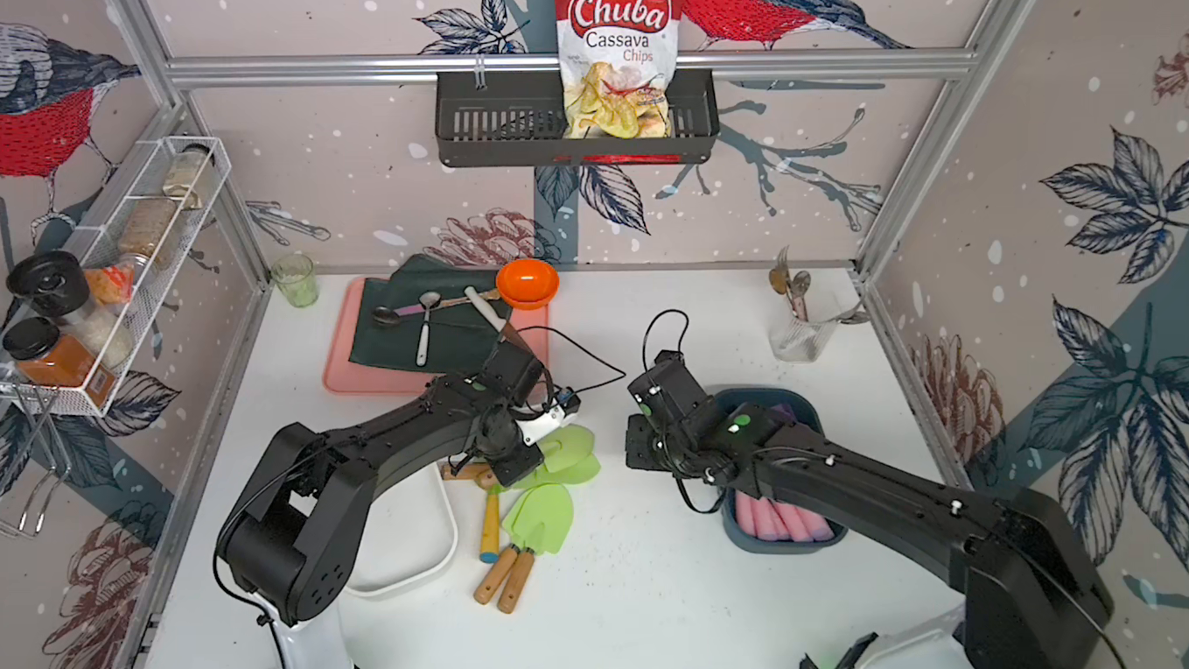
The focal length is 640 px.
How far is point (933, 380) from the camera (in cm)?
108.9
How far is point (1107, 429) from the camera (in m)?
0.761
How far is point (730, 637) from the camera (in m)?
0.826
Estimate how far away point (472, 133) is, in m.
0.946
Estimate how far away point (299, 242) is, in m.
1.233
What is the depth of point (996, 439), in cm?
94.4
